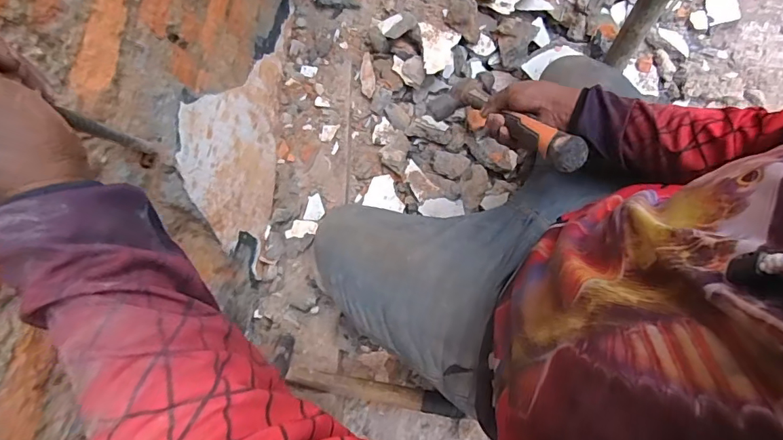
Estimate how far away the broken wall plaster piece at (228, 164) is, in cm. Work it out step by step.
Edge pixels: (272, 53), (261, 240)
True size across the view ≈ 27.7 cm
Size in pixels = √((272 − 261)² + (240 − 53)²) = 187 px
Focal length ≈ 470 px
Depth = focal length × true size ÷ size in pixels = 470 × 27.7 ÷ 187 = 69.6 cm
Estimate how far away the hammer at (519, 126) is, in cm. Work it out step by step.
Edge pixels: (438, 94), (587, 158)
True size across the view ≈ 21.3 cm
Size in pixels = √((587 − 438)² + (158 − 94)²) = 162 px
Depth = focal length × true size ÷ size in pixels = 470 × 21.3 ÷ 162 = 61.8 cm
